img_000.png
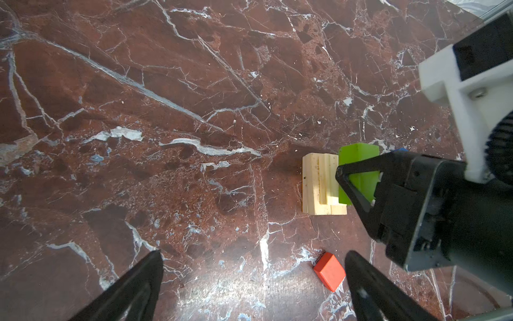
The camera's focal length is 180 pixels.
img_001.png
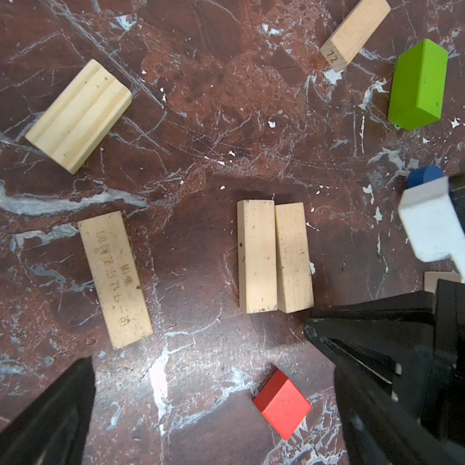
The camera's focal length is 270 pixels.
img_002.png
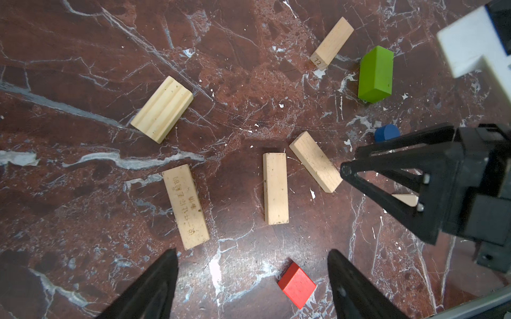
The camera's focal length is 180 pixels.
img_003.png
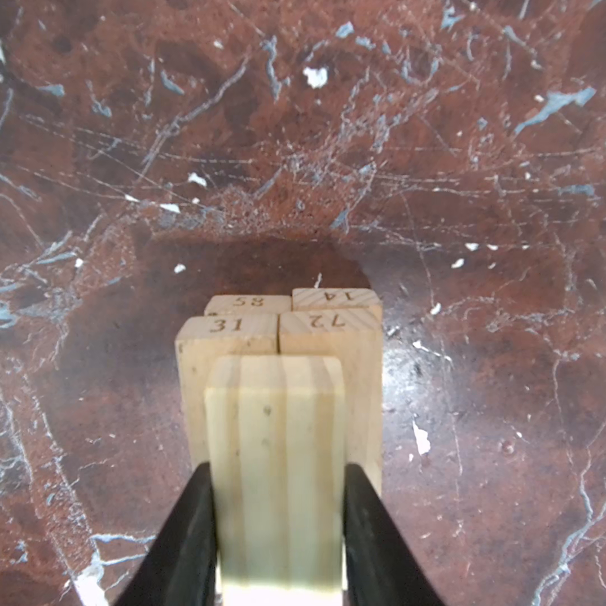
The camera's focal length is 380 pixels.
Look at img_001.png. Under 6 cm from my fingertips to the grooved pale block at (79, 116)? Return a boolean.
False

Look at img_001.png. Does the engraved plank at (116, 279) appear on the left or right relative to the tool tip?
left

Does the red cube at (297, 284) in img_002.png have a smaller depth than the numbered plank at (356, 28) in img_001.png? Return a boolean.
True

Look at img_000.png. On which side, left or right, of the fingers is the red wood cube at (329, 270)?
right

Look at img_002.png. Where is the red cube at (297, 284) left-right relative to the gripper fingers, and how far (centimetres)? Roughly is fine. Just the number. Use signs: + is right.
+5

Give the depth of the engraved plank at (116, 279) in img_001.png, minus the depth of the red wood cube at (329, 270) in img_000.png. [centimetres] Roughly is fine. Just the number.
-6

